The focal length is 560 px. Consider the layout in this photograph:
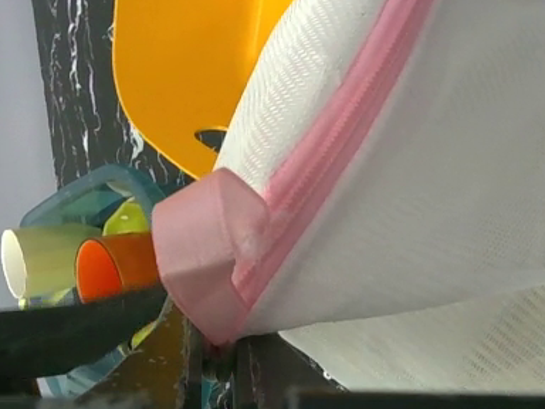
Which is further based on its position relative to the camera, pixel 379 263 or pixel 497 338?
pixel 497 338

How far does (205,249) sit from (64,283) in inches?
22.55

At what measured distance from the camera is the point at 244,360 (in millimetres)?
99

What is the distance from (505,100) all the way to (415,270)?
5.5cm

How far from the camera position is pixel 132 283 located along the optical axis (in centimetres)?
46.0

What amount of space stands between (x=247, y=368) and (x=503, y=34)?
0.383 feet

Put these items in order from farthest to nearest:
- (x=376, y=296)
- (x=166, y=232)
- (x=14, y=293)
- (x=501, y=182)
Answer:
(x=14, y=293)
(x=501, y=182)
(x=376, y=296)
(x=166, y=232)

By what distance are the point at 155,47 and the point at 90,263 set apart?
0.210 m

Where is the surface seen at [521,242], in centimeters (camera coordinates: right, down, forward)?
(7.0, 1.1, 16.2)

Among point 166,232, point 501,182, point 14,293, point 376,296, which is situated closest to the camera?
point 166,232

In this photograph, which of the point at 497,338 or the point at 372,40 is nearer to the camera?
the point at 372,40

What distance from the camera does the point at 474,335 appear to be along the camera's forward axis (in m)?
0.163

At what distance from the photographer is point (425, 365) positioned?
15.9 cm

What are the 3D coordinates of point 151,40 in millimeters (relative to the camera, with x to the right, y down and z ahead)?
(-86, -116, 392)

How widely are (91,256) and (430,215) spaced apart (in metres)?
0.406

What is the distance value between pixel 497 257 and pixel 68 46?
659 millimetres

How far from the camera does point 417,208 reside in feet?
0.458

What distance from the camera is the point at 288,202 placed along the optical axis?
117mm

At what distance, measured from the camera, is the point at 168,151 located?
0.359 m

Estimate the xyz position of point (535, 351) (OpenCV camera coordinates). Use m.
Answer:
(0.079, 0.044, 0.170)

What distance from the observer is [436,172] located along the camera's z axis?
0.142 meters

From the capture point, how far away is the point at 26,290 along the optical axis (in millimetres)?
602

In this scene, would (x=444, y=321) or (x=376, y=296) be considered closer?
(x=376, y=296)
